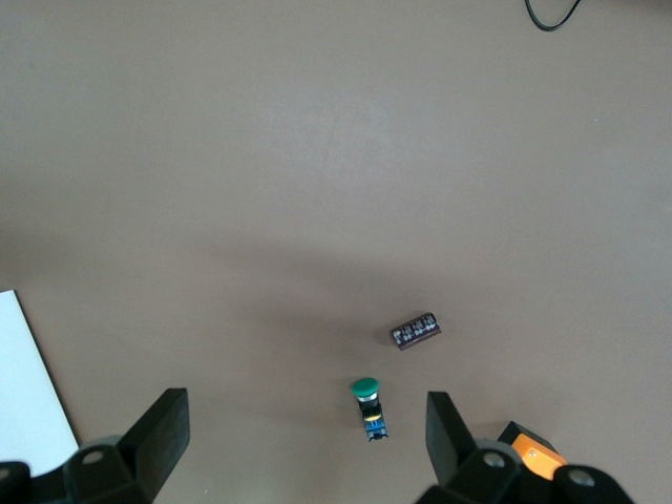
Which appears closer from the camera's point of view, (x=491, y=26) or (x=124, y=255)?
(x=491, y=26)

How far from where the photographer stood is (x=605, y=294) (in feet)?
1.833

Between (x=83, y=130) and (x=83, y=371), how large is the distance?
13.38 inches

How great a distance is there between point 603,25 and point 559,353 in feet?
1.425

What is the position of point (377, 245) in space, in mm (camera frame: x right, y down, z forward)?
(53, -12, 552)

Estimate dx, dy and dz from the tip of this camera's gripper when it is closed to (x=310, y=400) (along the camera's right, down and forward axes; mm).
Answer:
(-30, 153, 424)

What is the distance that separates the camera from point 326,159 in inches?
21.11

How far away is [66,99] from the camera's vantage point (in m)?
0.529

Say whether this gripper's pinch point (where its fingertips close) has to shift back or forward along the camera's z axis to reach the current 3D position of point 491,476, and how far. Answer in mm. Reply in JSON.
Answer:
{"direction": "back", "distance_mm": 65}

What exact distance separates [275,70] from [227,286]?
0.961ft

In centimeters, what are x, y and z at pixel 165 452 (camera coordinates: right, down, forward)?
(-5.6, 6.4, 13.0)

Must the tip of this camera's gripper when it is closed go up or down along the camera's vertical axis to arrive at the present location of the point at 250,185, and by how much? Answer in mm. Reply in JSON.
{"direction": "up", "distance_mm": 151}

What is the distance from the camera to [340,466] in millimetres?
603

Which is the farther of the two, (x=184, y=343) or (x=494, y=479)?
(x=184, y=343)

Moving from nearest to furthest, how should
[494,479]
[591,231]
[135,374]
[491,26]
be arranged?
[494,479], [491,26], [591,231], [135,374]

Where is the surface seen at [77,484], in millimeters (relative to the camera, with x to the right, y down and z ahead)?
(-64, 56, 98)

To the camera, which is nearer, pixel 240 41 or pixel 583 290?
pixel 240 41

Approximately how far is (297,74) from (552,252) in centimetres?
41.5

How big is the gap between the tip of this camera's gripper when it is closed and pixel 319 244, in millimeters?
396

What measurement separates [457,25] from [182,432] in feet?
1.795

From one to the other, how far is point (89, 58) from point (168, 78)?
0.105 meters

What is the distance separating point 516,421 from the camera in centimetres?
58.9

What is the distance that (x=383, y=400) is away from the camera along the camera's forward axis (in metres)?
0.586

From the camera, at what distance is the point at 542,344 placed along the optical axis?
571 millimetres

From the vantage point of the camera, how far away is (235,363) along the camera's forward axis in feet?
1.905

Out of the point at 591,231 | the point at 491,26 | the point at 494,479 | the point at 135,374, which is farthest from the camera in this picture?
the point at 135,374

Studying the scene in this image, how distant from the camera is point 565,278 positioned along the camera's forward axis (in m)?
0.556
